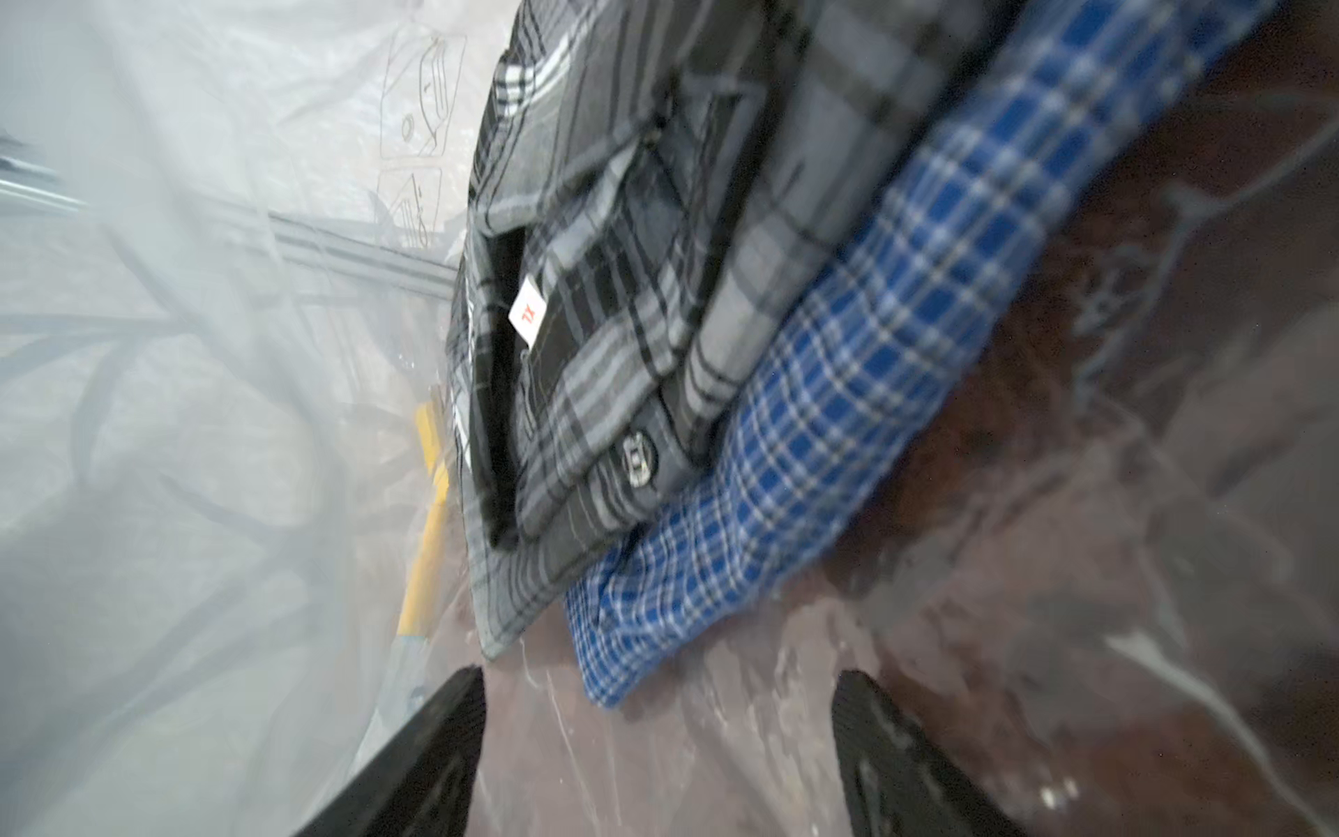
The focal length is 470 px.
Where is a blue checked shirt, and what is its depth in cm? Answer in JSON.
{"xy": [870, 364], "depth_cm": 6.3}
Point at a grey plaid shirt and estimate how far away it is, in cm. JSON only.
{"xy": [653, 252], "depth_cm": 10.7}
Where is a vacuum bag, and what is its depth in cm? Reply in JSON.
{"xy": [183, 434], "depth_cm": 44.5}
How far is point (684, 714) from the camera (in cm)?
14.3
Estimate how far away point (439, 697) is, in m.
0.082
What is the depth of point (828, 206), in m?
0.065
